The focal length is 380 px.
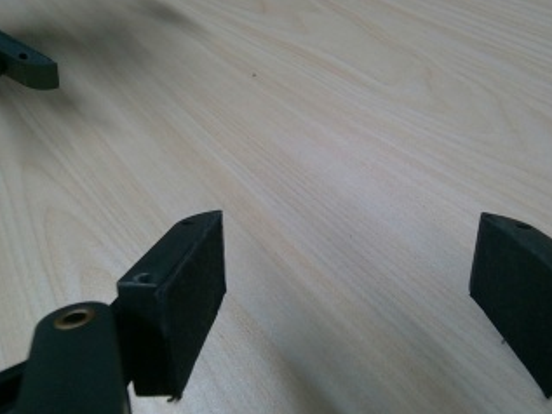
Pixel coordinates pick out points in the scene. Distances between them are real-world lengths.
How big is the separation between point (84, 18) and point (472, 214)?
0.975ft

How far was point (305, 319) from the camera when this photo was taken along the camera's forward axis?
127 mm

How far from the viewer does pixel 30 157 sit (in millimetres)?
204

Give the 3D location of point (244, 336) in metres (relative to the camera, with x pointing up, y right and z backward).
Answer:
(-0.043, -0.010, -0.128)

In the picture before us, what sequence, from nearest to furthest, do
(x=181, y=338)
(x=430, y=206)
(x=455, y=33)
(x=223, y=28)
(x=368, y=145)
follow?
(x=181, y=338)
(x=430, y=206)
(x=368, y=145)
(x=455, y=33)
(x=223, y=28)

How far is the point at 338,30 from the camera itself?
0.730 ft

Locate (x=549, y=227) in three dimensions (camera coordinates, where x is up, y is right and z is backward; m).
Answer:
(-0.007, 0.098, -0.127)

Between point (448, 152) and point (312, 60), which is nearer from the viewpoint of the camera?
point (448, 152)

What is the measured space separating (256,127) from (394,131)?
2.58 inches

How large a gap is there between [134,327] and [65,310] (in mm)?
12

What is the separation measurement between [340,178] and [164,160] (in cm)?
8.4

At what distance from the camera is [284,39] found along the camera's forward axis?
0.227 m

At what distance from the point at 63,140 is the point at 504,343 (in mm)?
219

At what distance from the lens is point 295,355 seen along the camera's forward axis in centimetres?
12.1

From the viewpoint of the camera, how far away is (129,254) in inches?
6.15

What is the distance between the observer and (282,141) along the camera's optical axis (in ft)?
0.581

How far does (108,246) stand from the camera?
161mm

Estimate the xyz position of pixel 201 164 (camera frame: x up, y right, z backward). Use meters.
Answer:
(0.020, -0.034, -0.179)

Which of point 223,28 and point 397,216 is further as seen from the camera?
point 223,28

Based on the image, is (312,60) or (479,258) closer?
(479,258)

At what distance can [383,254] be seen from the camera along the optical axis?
134 mm

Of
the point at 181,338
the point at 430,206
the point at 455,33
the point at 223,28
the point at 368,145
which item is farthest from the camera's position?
the point at 223,28

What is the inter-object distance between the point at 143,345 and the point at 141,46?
0.759 feet
